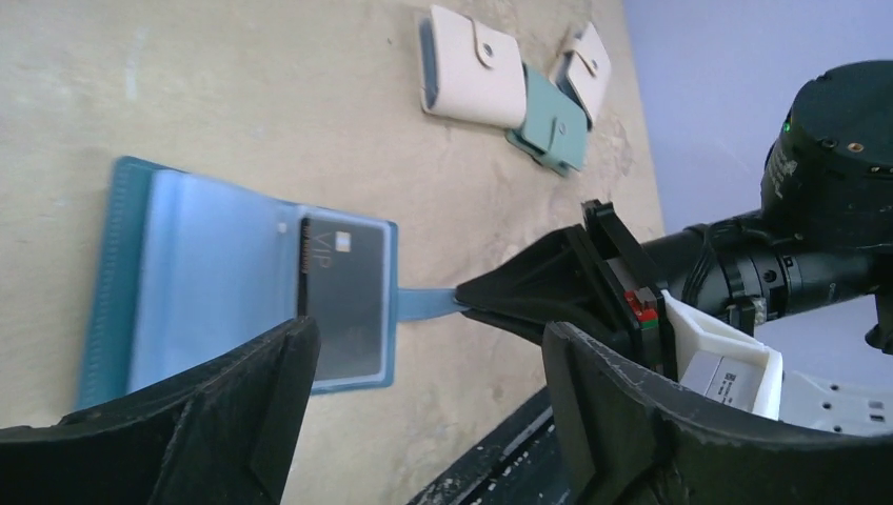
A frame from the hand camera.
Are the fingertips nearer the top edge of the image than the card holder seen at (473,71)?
No

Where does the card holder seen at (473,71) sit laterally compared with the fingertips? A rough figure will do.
Right 1 in

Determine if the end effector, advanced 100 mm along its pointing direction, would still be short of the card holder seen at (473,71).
Yes

